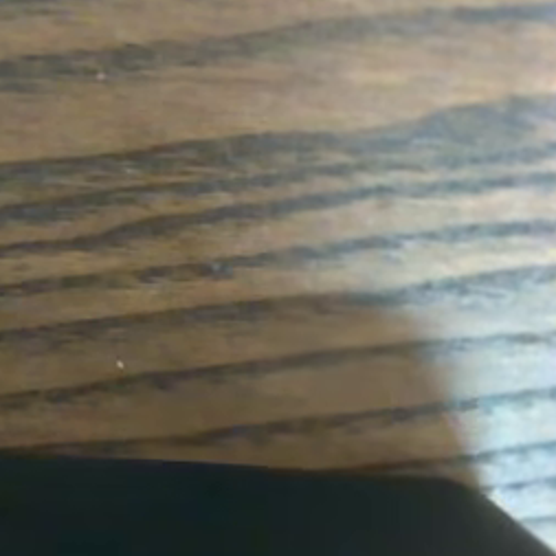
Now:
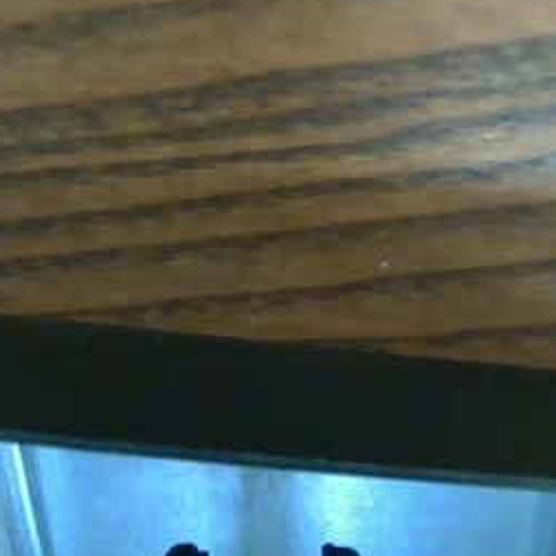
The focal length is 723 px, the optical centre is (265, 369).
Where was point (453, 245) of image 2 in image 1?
[191, 342]
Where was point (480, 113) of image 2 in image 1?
[202, 209]
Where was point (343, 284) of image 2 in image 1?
[78, 385]
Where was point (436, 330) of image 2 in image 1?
[183, 430]
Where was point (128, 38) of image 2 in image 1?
out of view
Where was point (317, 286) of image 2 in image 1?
[50, 388]
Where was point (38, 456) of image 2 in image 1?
out of view
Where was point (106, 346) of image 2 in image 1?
out of view
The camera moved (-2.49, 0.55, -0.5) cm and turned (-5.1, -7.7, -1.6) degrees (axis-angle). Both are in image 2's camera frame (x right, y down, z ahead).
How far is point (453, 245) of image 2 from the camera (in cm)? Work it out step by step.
In image 1: (191, 342)
Lens distortion: small
Corrected for the turn = (191, 342) rotated by (5.1, 7.7, 1.6) degrees = (290, 277)
Shift in x = 290 - 453 = -163 px
Pixels from centre = 290 - 265 = 25 px
Depth = (focal length × move right - pixels from centre × move ahead) / shift = (723 × (-2.49) - 25 × (-0.5)) / (-163) = (-1800.27 - (-12.5)) / (-163) = -1787.77 / (-163) = 11.0 cm
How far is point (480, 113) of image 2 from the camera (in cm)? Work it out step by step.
In image 1: (202, 209)
Lens distortion: small
Corrected for the turn = (202, 209) rotated by (5.1, 7.7, 1.6) degrees = (305, 140)
Shift in x = 305 - 480 = -175 px
Pixels from centre = 305 - 265 = 40 px
Depth = (focal length × move right - pixels from centre × move ahead) / shift = (723 × (-2.49) - 40 × (-0.5)) / (-175) = (-1800.27 - (-20)) / (-175) = -1780.27 / (-175) = 10.2 cm
